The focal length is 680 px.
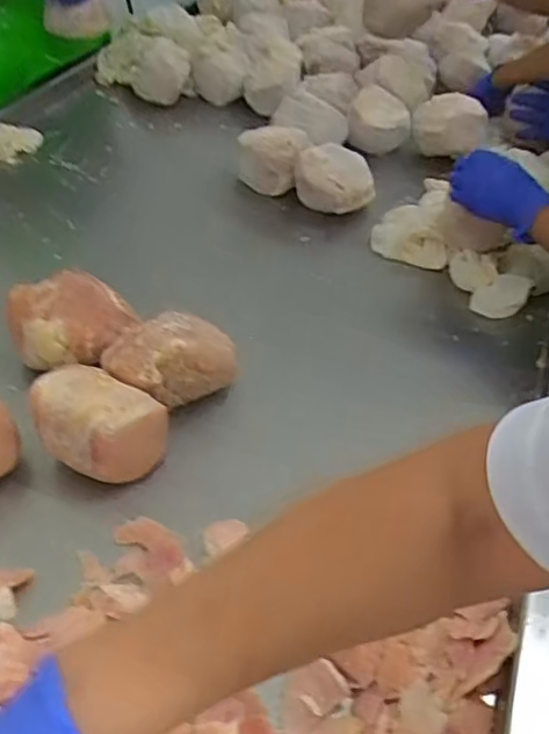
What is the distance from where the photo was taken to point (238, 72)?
5.036 ft

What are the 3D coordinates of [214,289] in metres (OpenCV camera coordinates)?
(-0.094, -0.120, 1.056)

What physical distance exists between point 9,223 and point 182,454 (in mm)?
555

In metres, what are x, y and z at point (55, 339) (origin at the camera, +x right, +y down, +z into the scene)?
(-0.249, -0.031, 0.769)

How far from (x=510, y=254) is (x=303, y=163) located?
1.181 ft

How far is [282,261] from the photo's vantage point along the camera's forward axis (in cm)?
105.9

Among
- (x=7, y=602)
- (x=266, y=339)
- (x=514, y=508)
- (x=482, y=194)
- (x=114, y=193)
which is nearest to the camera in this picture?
(x=514, y=508)

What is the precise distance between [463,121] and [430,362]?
1.798 feet

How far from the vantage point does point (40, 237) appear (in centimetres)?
104.8

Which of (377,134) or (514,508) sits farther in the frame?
(377,134)

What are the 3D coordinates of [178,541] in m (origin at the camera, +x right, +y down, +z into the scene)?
(-0.091, 0.165, 0.632)

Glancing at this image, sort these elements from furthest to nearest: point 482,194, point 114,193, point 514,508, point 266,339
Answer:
point 114,193 → point 266,339 → point 482,194 → point 514,508

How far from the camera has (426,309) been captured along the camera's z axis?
89.9 cm

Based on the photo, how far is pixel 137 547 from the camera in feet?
2.072

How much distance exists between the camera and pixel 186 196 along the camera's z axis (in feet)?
3.723

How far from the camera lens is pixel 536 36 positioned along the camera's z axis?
1.584m

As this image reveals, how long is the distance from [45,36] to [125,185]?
44.1cm

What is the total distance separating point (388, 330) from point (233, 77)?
2.955 feet

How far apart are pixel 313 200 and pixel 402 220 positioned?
163 mm

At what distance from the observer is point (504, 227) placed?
0.888 m

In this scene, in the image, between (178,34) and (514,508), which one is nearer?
(514,508)

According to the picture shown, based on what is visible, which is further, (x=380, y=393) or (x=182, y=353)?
(x=380, y=393)

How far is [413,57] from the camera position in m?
1.504
